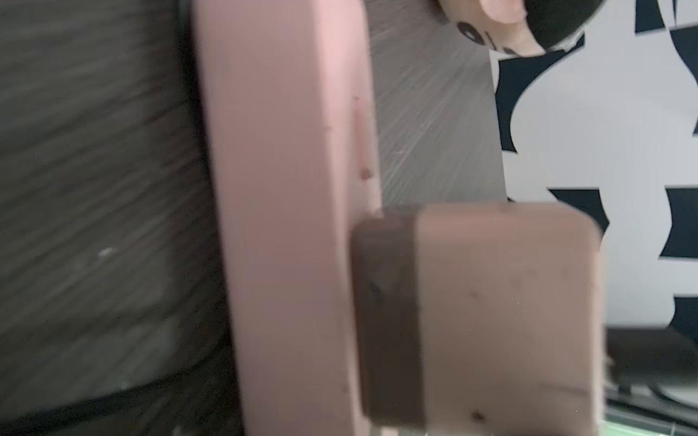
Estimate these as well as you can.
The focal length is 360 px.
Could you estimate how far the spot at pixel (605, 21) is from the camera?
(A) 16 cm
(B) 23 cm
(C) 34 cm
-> C
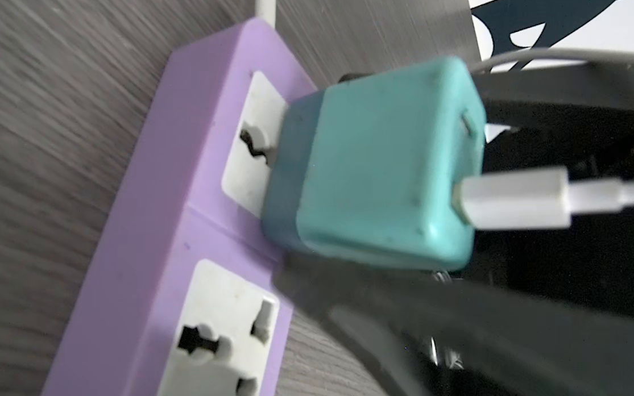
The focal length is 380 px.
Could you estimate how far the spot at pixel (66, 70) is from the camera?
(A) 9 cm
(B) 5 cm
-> A
